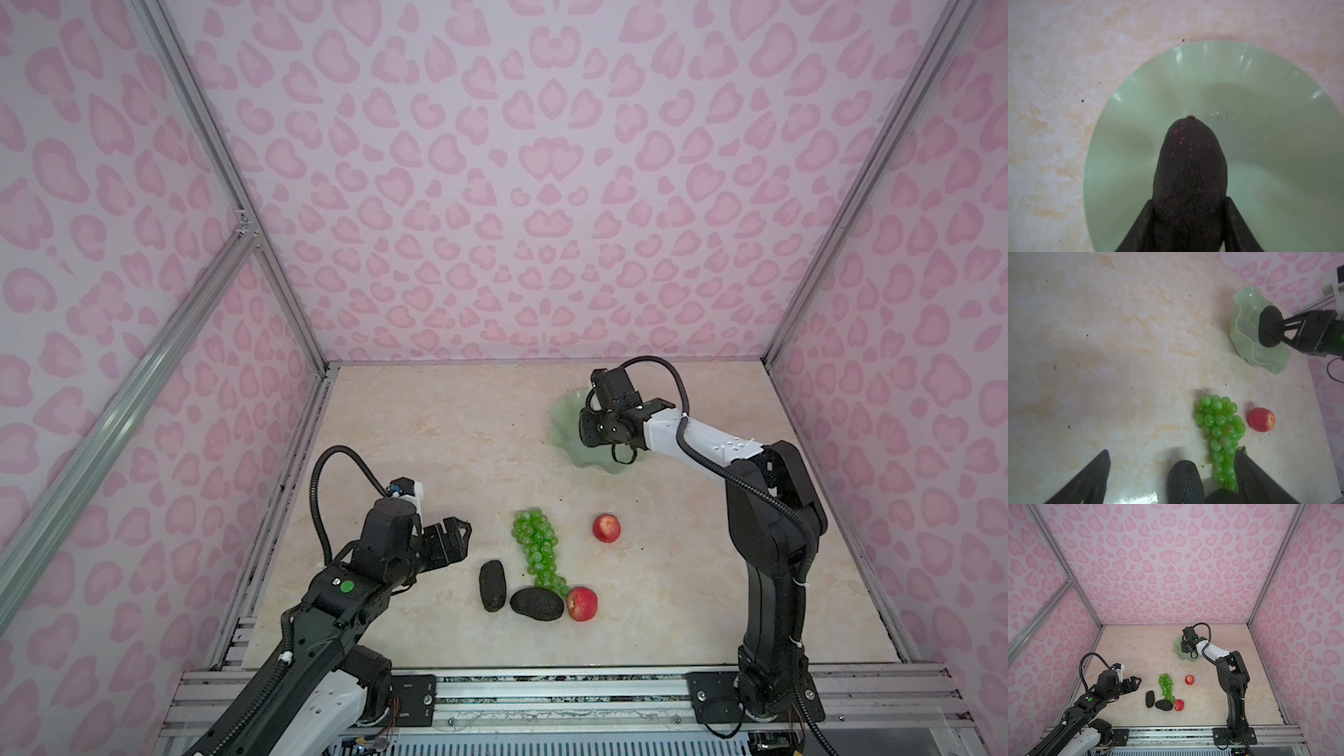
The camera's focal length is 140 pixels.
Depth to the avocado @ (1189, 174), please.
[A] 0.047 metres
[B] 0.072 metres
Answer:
[B] 0.072 metres
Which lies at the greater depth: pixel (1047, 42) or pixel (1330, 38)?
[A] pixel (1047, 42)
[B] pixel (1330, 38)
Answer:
[A] pixel (1047, 42)
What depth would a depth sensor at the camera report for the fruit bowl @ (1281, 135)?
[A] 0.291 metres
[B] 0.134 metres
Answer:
[B] 0.134 metres
